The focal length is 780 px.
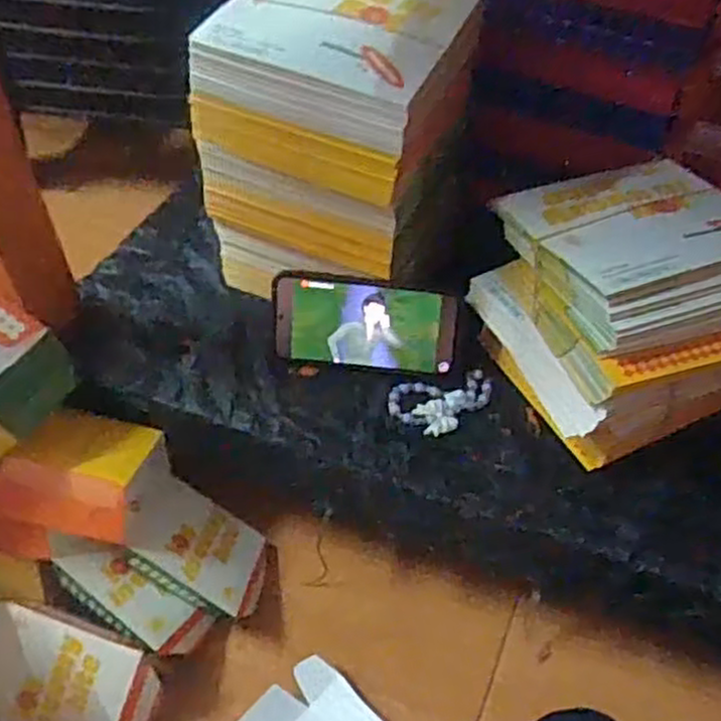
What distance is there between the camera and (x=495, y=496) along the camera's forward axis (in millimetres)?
593

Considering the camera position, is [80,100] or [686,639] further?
[80,100]

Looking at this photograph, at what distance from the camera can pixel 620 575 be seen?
552mm

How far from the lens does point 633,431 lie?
23.24 inches

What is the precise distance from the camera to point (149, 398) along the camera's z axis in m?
0.663

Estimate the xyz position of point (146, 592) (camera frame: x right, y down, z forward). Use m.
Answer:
(-0.172, 0.189, 0.645)

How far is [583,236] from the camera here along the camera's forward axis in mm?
564

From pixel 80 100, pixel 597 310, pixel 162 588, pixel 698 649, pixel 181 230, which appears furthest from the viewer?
pixel 80 100

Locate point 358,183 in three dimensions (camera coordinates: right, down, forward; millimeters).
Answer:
(0, -135, 610)

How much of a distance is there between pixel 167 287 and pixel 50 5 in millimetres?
458

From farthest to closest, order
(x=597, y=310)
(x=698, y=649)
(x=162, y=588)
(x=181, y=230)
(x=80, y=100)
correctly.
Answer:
(x=80, y=100) → (x=181, y=230) → (x=162, y=588) → (x=698, y=649) → (x=597, y=310)

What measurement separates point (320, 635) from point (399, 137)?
0.418 m

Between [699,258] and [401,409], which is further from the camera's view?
[401,409]

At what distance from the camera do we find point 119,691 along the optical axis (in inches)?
23.36

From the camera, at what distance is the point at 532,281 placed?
0.601 metres

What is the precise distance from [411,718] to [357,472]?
0.210 m

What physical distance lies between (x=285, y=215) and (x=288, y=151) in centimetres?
6.3

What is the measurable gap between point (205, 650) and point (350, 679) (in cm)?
12.3

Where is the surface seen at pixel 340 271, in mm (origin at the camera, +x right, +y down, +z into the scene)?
(-15, -75, 676)

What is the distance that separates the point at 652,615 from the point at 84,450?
0.471 m

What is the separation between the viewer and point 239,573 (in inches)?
26.74

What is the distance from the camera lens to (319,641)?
67.2cm
